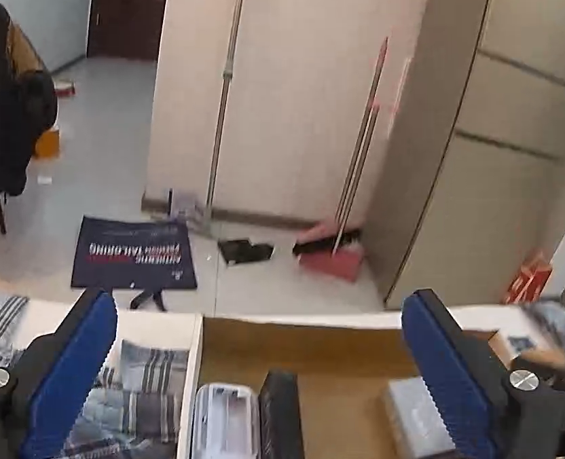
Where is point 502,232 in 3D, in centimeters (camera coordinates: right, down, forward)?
(77.7, 2.9, 133.5)

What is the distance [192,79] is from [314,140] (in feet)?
1.73

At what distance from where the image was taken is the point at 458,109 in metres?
1.10

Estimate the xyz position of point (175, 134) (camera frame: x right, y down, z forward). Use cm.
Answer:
(-41.3, -36.2, 154.9)

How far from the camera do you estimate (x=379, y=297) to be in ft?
5.07

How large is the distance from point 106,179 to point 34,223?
0.47 m

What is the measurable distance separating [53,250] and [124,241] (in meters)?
0.28

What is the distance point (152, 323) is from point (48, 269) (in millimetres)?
1194

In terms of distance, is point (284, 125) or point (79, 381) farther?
point (284, 125)

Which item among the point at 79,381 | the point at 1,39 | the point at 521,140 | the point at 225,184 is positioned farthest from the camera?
the point at 225,184

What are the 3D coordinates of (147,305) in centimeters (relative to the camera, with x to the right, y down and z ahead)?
(-42.6, 25.0, 126.8)

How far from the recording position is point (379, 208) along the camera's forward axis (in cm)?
164.6

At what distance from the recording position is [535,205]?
128.5 cm

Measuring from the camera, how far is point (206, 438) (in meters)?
0.22

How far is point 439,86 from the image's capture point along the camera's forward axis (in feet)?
4.02

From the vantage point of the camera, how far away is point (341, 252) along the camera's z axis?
1.64 m

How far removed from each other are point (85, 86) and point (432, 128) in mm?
2719

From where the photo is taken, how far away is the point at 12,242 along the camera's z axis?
1314 mm

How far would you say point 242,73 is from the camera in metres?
1.43

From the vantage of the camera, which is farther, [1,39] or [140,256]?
[140,256]

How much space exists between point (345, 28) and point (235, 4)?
404 millimetres

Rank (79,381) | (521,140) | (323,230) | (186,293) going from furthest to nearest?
(323,230)
(186,293)
(521,140)
(79,381)
